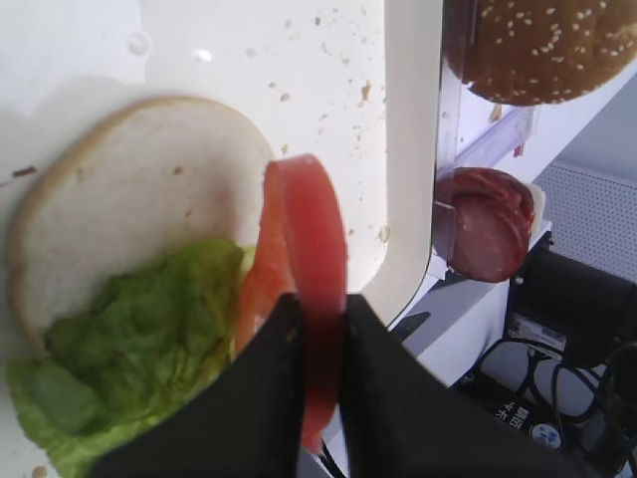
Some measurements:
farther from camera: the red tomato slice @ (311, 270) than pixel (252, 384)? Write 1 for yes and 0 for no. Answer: 1
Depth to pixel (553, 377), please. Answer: 48.1 cm.
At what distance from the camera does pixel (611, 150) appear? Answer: 143.1 cm.
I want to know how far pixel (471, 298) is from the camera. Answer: 44.0 cm.
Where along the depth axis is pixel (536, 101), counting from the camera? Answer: 22.5 cm.
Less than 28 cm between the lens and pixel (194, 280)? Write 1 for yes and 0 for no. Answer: 1
